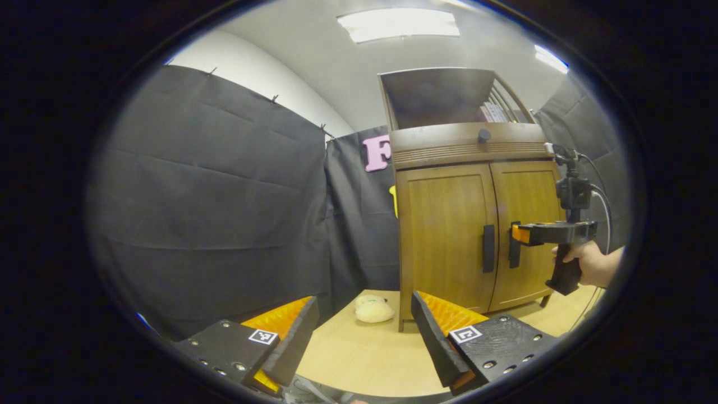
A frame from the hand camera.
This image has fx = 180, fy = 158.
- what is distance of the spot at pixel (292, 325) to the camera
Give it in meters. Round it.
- Roughly 0.08 m from the viewpoint.
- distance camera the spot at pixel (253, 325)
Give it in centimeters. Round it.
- It's roughly 7 cm from the lens.
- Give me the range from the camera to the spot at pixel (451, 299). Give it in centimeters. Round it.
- Approximately 30 cm.
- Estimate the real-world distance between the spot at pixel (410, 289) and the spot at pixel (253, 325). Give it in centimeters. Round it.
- 35 cm or so.
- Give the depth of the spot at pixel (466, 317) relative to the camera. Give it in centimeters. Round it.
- Maybe 7 cm.
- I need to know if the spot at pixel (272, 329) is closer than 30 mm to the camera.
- no
